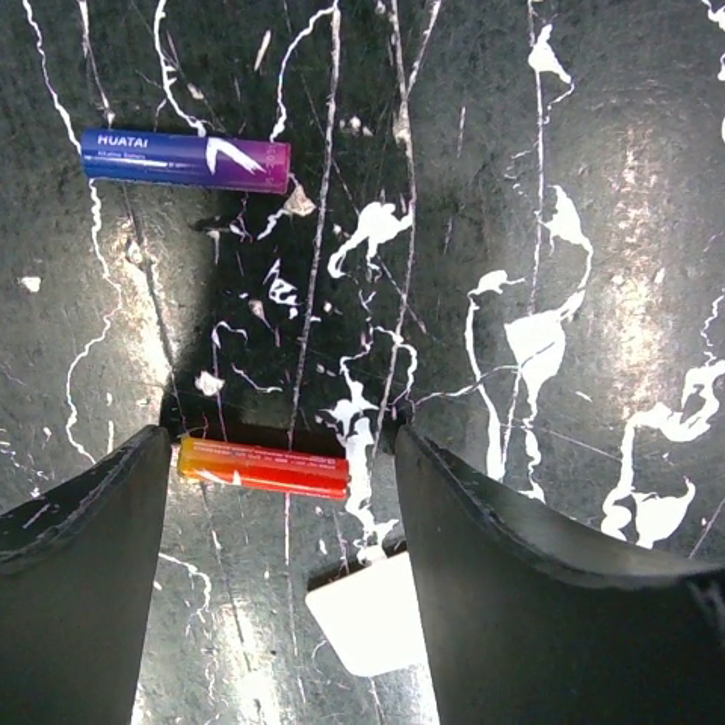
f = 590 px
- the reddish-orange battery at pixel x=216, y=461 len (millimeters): 43
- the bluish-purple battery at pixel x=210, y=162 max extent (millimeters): 42
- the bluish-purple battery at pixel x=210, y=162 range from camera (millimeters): 120
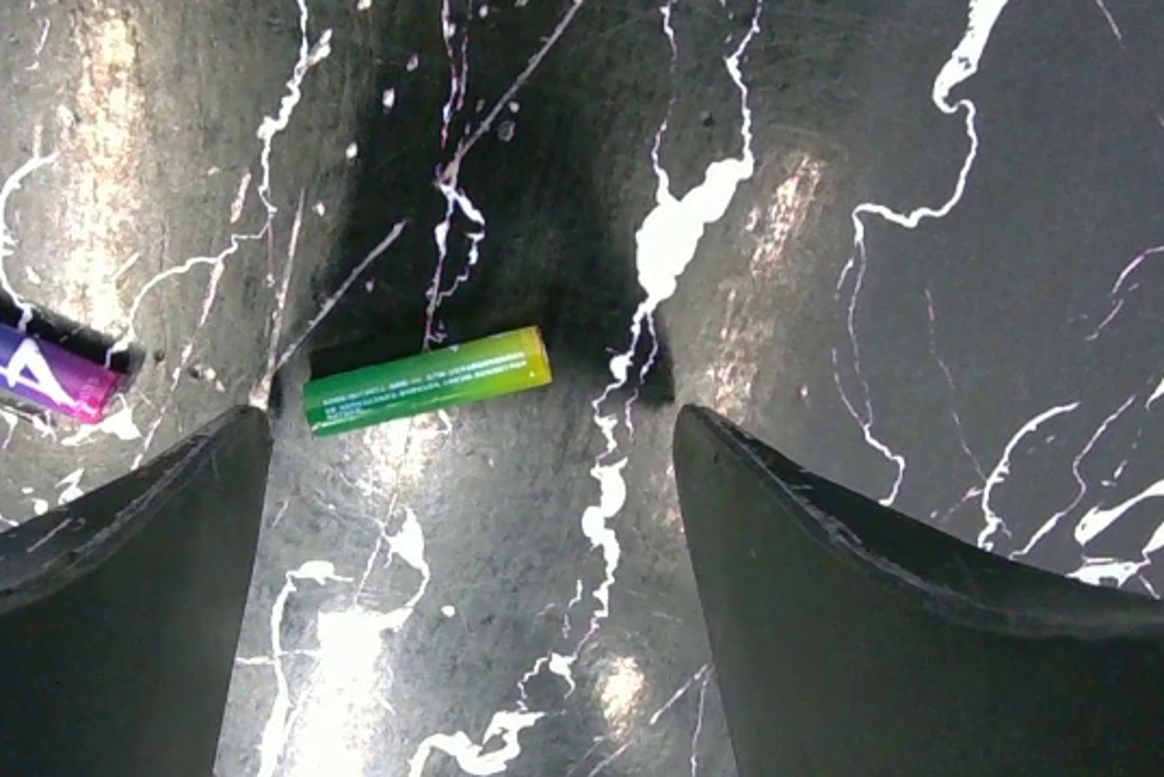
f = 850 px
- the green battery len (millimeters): 44
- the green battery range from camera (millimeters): 146
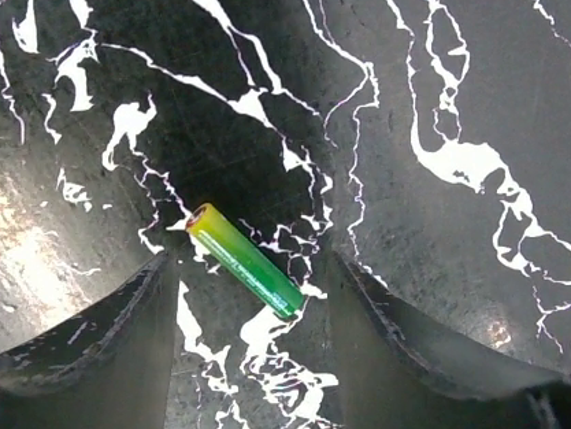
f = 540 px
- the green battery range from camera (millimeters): 154
